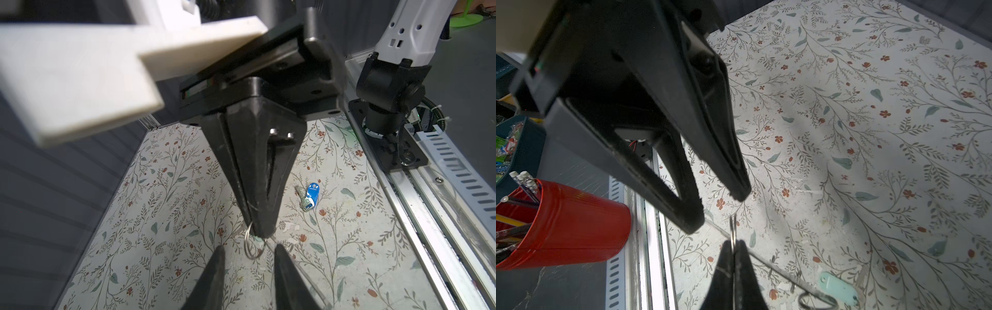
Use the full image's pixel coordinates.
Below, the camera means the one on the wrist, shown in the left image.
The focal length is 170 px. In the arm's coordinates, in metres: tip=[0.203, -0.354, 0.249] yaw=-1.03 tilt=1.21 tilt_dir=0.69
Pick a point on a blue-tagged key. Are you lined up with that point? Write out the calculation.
Blue-tagged key: at (310, 196)
Where the gripper would land if lowered vertically: (303, 294)
Error right in the image ≈ 0.044 m
Error up in the image ≈ 0.140 m
Image right, in the arm's axes = (cos(yaw), sin(yaw)) = (cos(-1.03), sin(-1.03)) = (0.515, -0.857)
Image up, in the arm's axes = (-sin(yaw), cos(yaw)) = (0.857, 0.515)
Move = error right × image right + error up × image up = 0.044 × (0.515, -0.857) + 0.140 × (0.857, 0.515) = (0.143, 0.034) m
Target = tip + move = (0.203, -0.354) + (0.143, 0.034) = (0.346, -0.320) m
Distance to move = √(0.143² + 0.034²) = 0.147 m
Lined up (within 0.02 m)? 0.147 ≥ 0.02, so no
